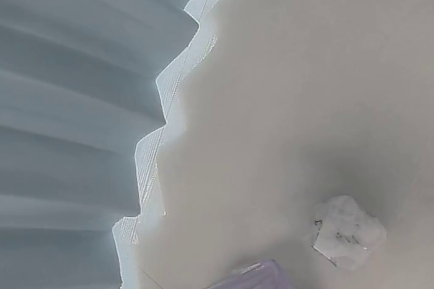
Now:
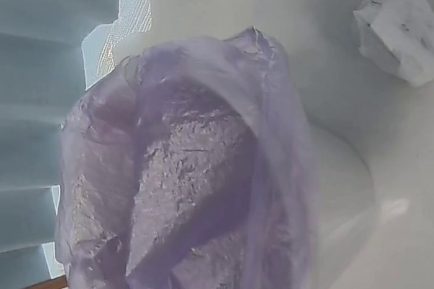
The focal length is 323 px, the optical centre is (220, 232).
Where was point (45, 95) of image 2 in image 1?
[88, 275]
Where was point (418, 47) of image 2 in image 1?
[350, 246]
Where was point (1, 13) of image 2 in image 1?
[50, 217]
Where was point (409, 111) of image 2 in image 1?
[358, 278]
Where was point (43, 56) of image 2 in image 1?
[84, 245]
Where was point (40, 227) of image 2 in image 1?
out of view
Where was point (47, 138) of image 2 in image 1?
out of view
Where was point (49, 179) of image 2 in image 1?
out of view
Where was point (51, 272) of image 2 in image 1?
out of view
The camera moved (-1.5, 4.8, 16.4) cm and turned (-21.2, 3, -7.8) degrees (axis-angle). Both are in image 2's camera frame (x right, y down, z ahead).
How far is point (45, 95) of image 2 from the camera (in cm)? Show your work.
Match in image 1: (88, 275)
Lens distortion: too large to triangulate
Depth: about 54.9 cm
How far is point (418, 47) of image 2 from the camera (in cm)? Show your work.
Match in image 1: (350, 246)
Lens distortion: too large to triangulate
Depth: about 22.3 cm
